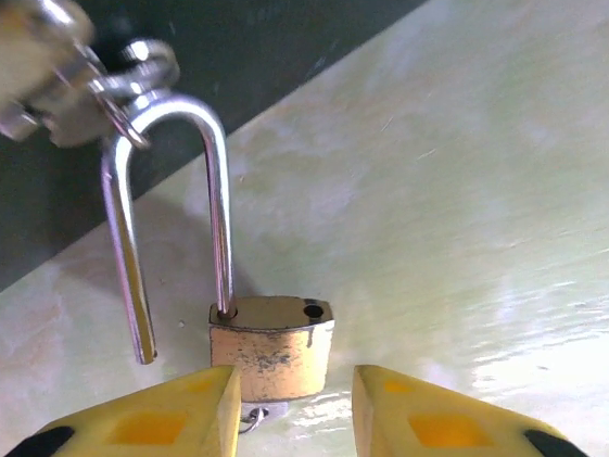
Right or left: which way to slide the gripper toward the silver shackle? left
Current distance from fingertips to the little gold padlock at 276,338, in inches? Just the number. 0.3
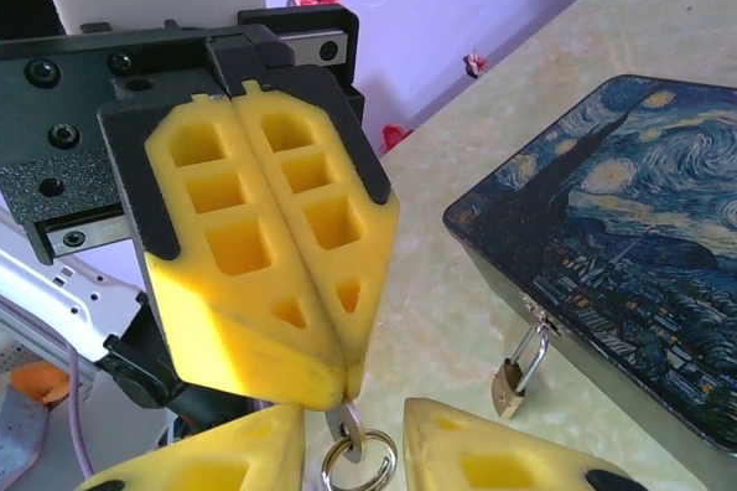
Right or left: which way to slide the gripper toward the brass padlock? right
